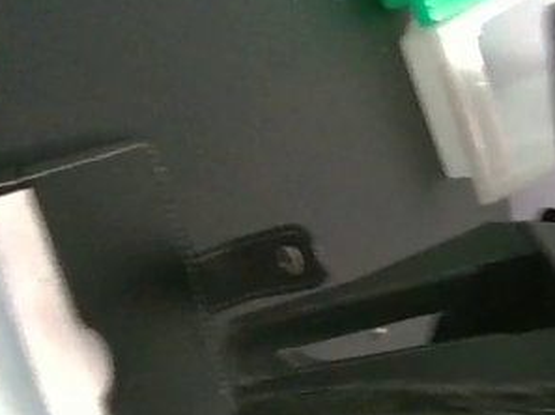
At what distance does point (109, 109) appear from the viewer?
0.727 ft

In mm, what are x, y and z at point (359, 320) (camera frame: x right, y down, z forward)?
(20, 28, 179)

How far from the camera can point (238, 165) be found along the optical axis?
277 millimetres

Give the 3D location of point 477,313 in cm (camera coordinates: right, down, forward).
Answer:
(5.1, 2.7, 18.5)

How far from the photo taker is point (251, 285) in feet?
0.75

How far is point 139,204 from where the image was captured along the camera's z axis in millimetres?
223

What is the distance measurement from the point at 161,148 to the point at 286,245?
54 mm

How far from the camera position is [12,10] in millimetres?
197

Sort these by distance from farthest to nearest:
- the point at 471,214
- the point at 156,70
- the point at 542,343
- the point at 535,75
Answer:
the point at 535,75 > the point at 471,214 > the point at 156,70 > the point at 542,343

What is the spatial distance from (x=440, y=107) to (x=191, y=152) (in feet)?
0.84

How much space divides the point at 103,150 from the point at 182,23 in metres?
0.07

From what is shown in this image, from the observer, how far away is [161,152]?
0.24 m

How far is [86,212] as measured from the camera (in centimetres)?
20.4

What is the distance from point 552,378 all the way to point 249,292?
4.34 inches

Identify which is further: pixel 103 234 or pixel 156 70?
pixel 156 70

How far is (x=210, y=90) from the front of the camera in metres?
0.27

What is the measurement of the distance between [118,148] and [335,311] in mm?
86

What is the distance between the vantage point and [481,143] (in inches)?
18.13

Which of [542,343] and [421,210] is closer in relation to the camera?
[542,343]

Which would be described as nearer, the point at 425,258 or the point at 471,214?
the point at 425,258

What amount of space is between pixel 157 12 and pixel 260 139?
66 mm

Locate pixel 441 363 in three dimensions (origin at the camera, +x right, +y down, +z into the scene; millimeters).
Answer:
(34, 32, 149)

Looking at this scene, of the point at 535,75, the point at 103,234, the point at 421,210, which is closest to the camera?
the point at 103,234
